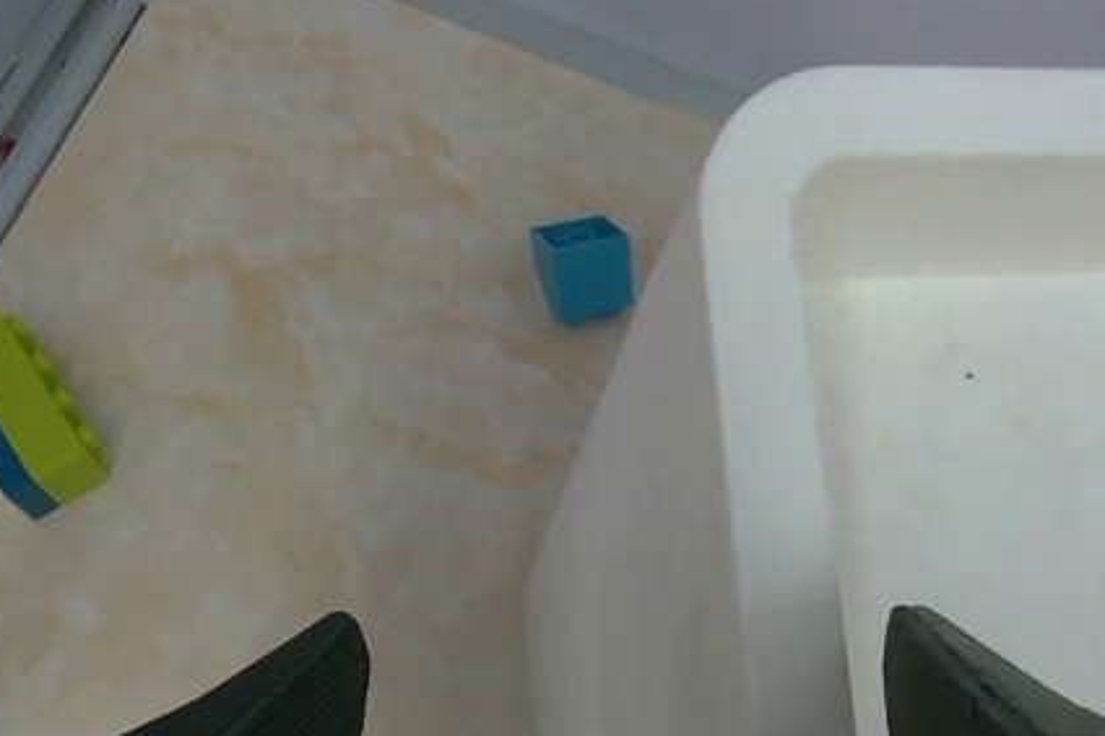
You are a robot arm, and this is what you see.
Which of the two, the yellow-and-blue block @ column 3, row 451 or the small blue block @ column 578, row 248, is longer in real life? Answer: the yellow-and-blue block
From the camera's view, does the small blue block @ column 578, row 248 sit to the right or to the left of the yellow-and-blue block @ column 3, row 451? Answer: right
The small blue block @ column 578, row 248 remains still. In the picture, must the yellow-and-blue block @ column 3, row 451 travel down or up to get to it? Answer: up
